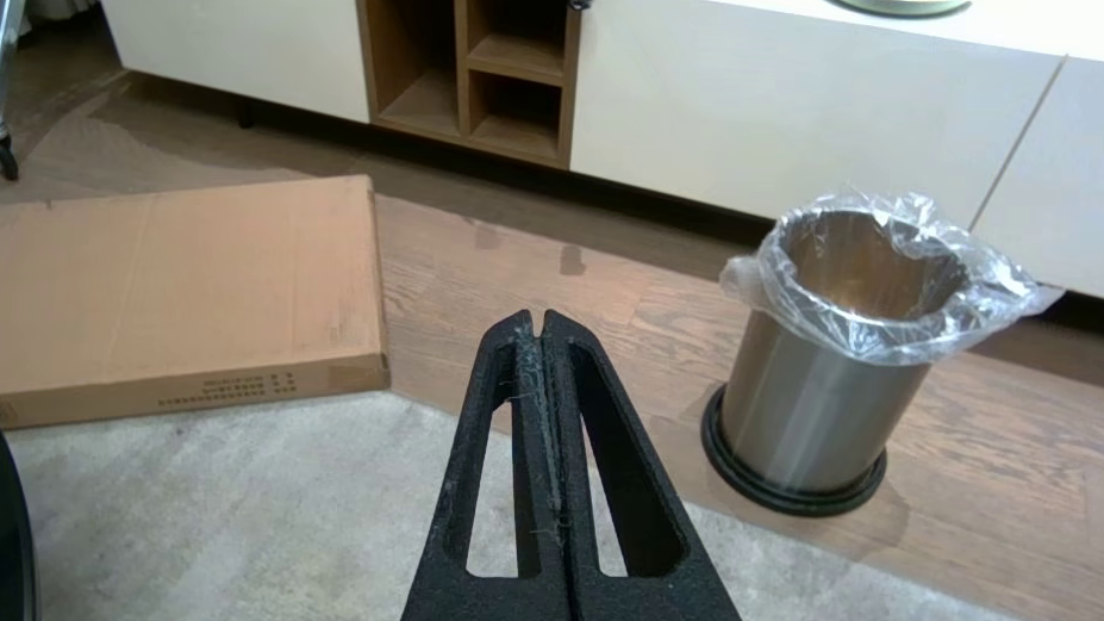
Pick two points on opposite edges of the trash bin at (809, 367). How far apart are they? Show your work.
Actual size: about 38.7 cm
Edges: (716, 468), (947, 222)
Apparent size = sqrt((947 - 716)^2 + (468 - 222)^2) = 337 px
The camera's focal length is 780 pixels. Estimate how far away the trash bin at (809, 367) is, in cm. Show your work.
Distance = focal length * actual size / apparent size = 780 * 38.7 / 337 = 89.6 cm
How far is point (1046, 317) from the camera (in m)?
1.186
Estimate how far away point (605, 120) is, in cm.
119.9
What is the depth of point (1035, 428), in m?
1.045
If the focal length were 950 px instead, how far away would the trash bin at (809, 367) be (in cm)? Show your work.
Distance = focal length * actual size / apparent size = 950 * 38.7 / 337 = 109.1 cm
